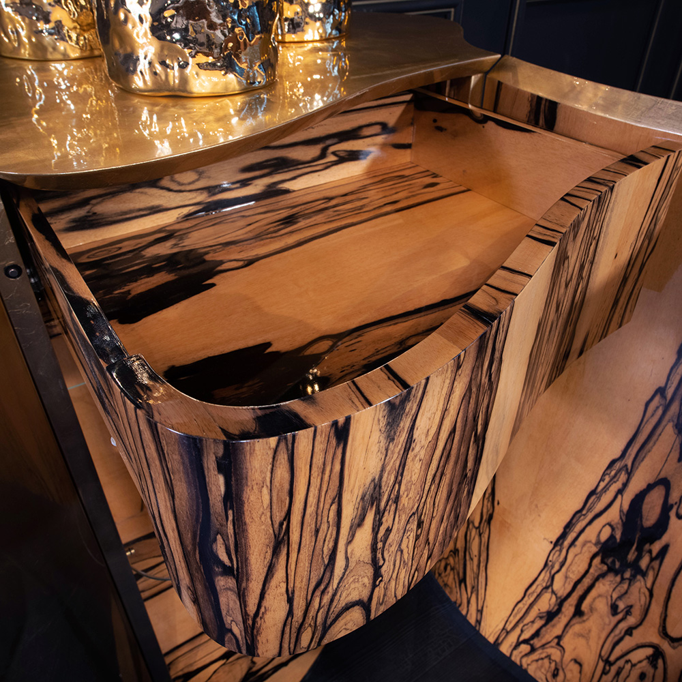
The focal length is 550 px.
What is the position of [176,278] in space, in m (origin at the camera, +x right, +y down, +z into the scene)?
(-0.12, -0.05, 0.40)

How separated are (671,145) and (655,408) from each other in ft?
0.81

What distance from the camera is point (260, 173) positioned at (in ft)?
1.60

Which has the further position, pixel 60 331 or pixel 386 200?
pixel 386 200

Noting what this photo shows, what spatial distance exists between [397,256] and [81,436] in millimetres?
289

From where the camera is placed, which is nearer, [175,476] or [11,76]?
[175,476]

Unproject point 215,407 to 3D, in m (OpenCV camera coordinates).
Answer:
(-0.05, 0.03, 0.22)

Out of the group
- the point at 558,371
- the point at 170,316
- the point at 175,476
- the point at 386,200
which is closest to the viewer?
the point at 175,476

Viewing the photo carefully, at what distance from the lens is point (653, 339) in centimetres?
50

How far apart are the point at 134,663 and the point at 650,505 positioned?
1.78 ft

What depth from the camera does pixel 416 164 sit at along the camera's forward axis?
0.59 meters

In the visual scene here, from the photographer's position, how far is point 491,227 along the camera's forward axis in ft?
1.60

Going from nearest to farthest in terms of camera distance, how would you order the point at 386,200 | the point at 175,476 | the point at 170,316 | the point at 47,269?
the point at 175,476, the point at 47,269, the point at 170,316, the point at 386,200

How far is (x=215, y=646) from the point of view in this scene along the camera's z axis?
2.08 ft

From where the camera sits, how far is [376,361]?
0.33 metres

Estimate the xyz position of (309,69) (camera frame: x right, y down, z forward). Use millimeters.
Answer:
(-24, -208, 417)

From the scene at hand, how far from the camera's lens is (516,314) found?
28 cm

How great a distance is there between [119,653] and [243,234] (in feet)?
1.34

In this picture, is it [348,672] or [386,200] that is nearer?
[386,200]

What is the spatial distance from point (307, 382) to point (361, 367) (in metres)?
0.03

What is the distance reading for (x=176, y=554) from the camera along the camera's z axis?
0.87 feet

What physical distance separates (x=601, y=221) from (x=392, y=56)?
227 mm

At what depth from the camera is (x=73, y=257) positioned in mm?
410
